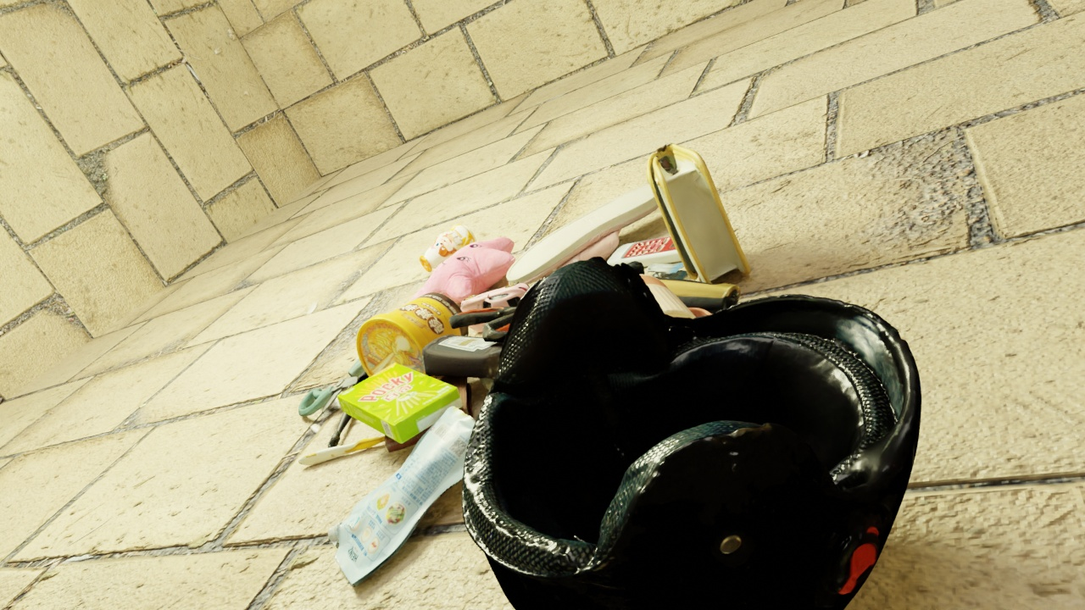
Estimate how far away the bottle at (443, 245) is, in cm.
145.7
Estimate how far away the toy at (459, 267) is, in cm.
126.1
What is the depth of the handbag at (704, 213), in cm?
94.4
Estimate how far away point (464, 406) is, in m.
0.901
